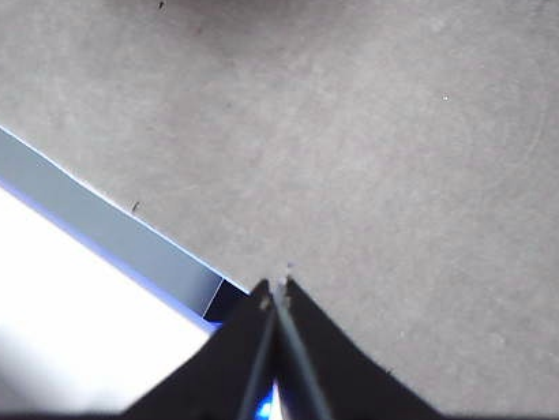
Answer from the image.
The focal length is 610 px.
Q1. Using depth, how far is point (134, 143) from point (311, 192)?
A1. About 150 mm

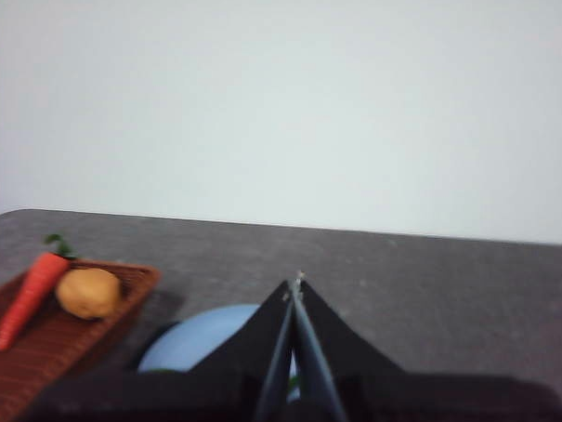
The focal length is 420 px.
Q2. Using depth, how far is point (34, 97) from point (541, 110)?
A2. About 936 mm

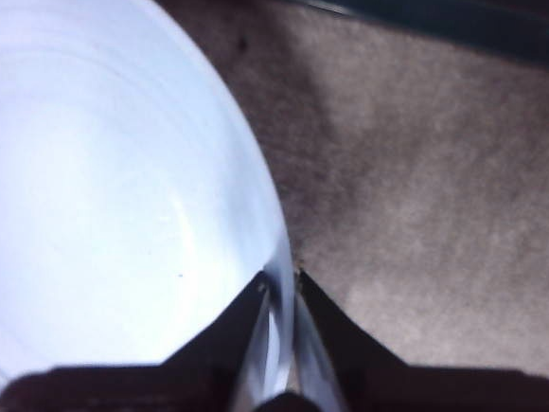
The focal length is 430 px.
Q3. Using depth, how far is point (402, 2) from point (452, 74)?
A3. About 23 mm

